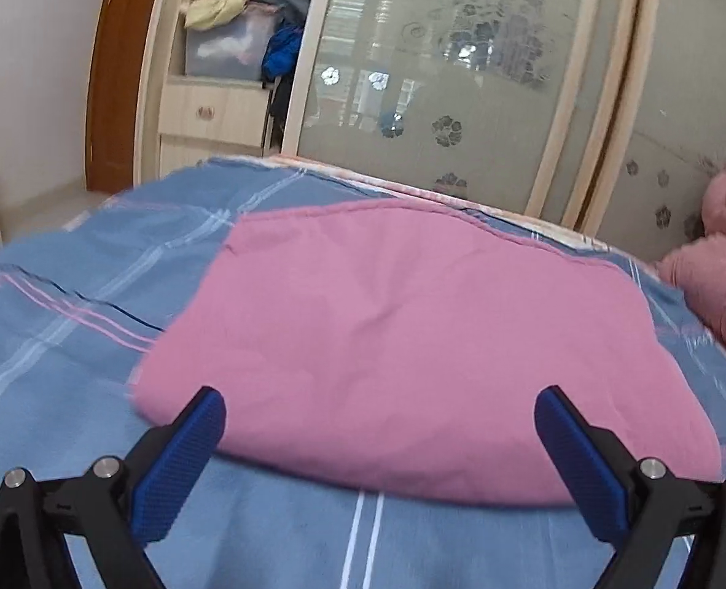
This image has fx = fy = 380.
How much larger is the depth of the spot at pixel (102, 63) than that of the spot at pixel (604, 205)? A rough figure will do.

Approx. 41 cm

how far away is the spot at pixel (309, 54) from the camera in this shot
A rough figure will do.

Approx. 98 cm

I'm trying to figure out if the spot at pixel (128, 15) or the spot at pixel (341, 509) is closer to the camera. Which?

The spot at pixel (341, 509)

